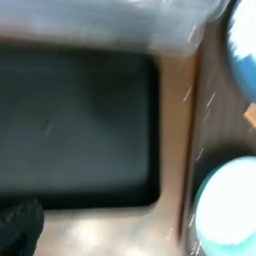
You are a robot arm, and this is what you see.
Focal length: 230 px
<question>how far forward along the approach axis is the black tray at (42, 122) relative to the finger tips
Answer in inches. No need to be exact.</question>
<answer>7 inches</answer>
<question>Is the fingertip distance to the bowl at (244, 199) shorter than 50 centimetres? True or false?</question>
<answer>true</answer>
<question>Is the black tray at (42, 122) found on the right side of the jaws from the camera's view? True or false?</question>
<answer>false</answer>
